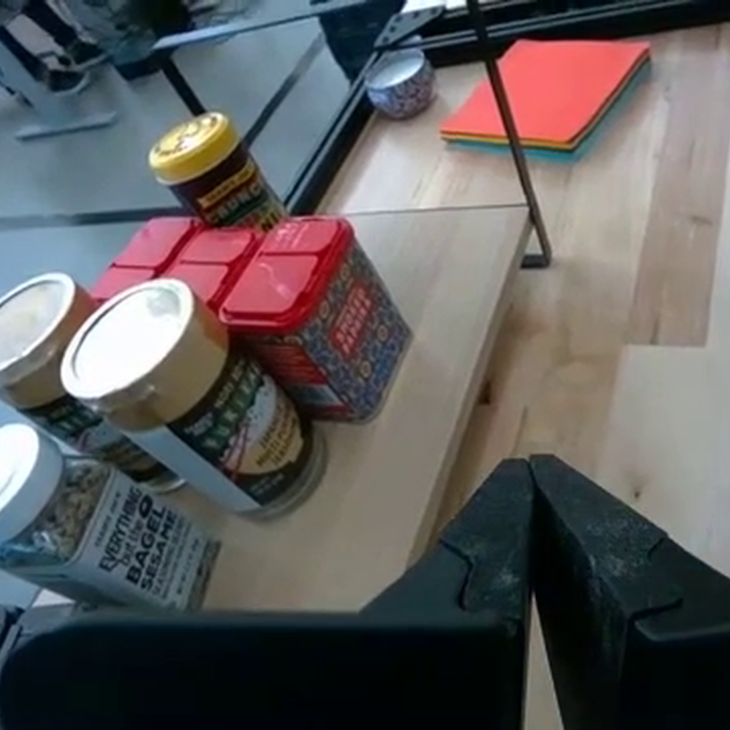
Need to know how long the tan-lidded jar near column 157, row 366 is before moving on. Answer in cm.
Answer:
Around 11.6 centimeters long.
The tan-lidded jar near column 157, row 366: how wide in cm?
Answer:
It's about 5.2 centimeters across.
What distance separates the tan-lidded jar near column 157, row 366 from the camera in cm?
Answer:
Somewhere near 23.3 centimeters.
